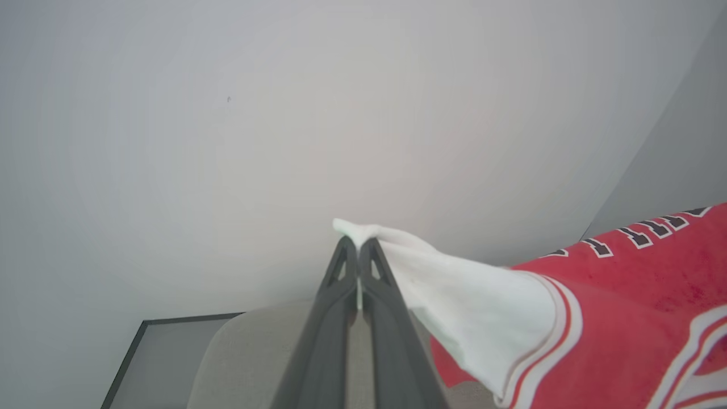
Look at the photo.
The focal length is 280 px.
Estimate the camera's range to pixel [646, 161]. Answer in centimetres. I'd estimate 53.6 cm.
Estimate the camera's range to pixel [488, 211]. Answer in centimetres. I'd estimate 61.7 cm.
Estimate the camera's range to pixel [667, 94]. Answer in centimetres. I'd estimate 42.6 cm.
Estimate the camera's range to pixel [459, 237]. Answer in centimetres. I'd estimate 67.8 cm.
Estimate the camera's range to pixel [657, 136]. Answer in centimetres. I'd estimate 48.6 cm.
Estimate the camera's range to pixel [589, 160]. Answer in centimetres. I'd estimate 52.9 cm.
